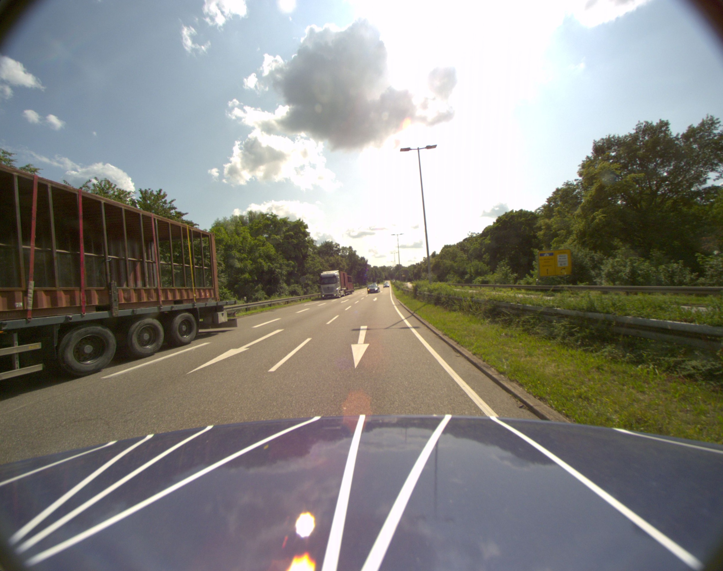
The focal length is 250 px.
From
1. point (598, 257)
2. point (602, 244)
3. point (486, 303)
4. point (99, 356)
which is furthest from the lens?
point (602, 244)

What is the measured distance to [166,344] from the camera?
736cm

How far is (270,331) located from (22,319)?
20.9 feet

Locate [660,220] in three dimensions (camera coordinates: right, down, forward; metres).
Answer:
(29.29, -6.65, 25.01)

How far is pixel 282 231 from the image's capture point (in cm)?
4014

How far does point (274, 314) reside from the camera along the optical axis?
18.2m

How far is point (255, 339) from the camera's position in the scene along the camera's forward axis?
896cm

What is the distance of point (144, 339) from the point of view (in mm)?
6656

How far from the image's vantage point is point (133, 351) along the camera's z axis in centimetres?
616

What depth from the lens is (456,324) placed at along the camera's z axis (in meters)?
8.54

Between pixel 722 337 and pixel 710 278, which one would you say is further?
pixel 710 278

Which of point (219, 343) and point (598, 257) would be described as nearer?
point (219, 343)

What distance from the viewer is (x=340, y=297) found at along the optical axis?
118 feet

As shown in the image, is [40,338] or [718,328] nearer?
[718,328]

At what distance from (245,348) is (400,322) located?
613cm

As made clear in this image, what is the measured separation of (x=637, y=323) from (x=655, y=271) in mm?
19736

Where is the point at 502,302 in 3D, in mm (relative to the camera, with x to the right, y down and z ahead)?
(4151, 426, 7550)

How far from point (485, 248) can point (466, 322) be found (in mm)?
61786

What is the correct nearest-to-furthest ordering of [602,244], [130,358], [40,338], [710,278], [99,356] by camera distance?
1. [40,338]
2. [99,356]
3. [130,358]
4. [710,278]
5. [602,244]

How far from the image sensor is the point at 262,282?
1260 inches

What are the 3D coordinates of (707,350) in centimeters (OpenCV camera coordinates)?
(406, 73, 299)

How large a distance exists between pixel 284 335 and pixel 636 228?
3307cm

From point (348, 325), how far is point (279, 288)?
2578 cm
